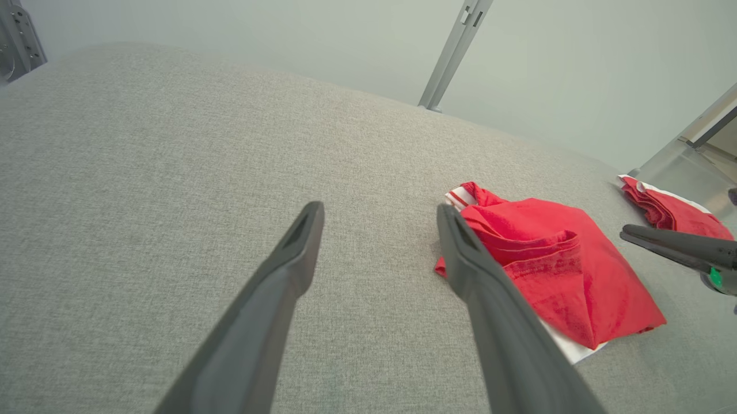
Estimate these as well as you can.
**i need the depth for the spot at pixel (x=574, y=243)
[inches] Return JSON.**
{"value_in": 9}

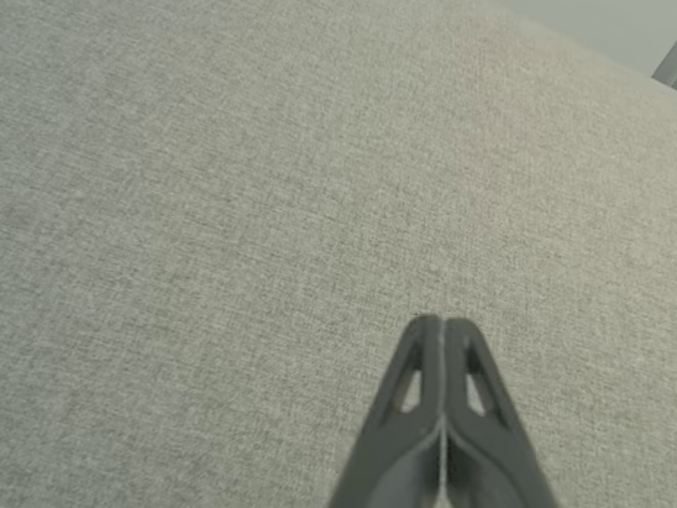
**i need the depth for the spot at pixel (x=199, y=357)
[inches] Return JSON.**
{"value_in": 7}

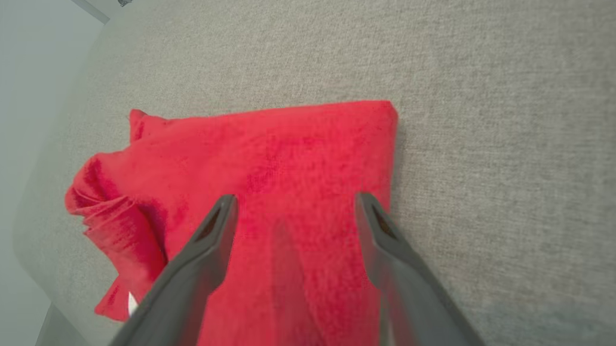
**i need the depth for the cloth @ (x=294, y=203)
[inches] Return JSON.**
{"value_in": 5}

